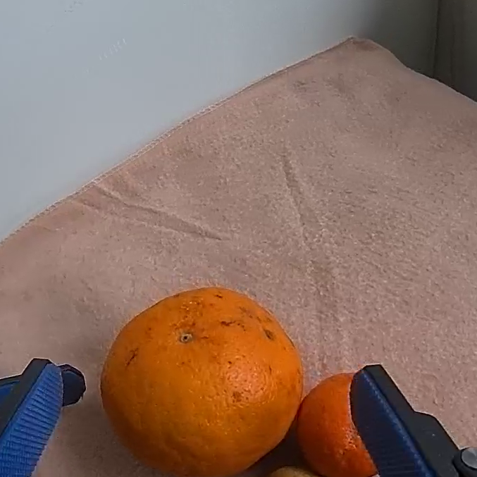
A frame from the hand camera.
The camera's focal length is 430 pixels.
- Let's figure out how wide the large orange near [201, 378] is. In meters, please. Leave out the unit.
= 0.068
- closest to cam between the small orange fruit near [331, 445] and the pink cloth?
= small orange fruit
- Guess how far the large orange near [201, 378] is from the lens. In meters, please. Leave out the unit.
= 0.129
